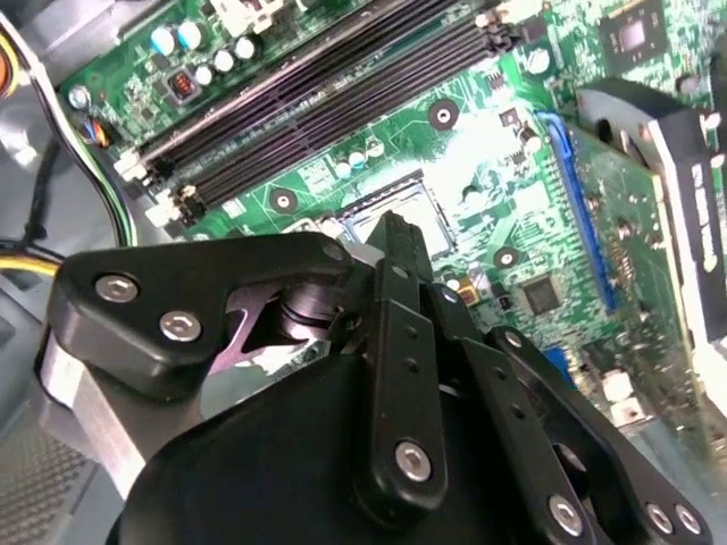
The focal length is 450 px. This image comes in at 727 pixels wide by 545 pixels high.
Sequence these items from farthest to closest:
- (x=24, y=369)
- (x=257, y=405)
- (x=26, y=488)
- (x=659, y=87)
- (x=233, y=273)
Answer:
1. (x=24, y=369)
2. (x=659, y=87)
3. (x=26, y=488)
4. (x=233, y=273)
5. (x=257, y=405)

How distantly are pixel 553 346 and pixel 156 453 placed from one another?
0.729ft

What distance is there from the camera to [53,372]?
0.241 feet

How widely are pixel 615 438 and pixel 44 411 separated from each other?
11.5cm

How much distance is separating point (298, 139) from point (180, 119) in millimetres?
46

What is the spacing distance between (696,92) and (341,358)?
17.8 cm

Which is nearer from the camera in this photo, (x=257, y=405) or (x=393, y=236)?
(x=257, y=405)

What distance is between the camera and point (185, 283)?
0.263 feet

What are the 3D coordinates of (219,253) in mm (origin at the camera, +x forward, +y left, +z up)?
(92, 29, 3)

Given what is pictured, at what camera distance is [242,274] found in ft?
0.30

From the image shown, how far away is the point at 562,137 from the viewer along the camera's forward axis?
0.543ft

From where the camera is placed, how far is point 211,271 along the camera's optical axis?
0.09 m

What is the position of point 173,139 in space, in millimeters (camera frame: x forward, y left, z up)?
(154, 65, 45)

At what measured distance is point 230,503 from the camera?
0.05 meters

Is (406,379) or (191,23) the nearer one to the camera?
(406,379)

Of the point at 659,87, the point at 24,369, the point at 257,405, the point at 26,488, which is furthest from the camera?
the point at 24,369

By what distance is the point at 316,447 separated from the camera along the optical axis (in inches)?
2.61

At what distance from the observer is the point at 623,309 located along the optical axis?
203 millimetres

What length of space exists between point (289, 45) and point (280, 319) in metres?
0.10

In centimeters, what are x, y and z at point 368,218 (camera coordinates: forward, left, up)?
(19.4, -0.3, 2.2)

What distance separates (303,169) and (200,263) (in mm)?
109

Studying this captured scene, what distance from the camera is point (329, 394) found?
77 mm

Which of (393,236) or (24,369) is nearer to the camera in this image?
(393,236)
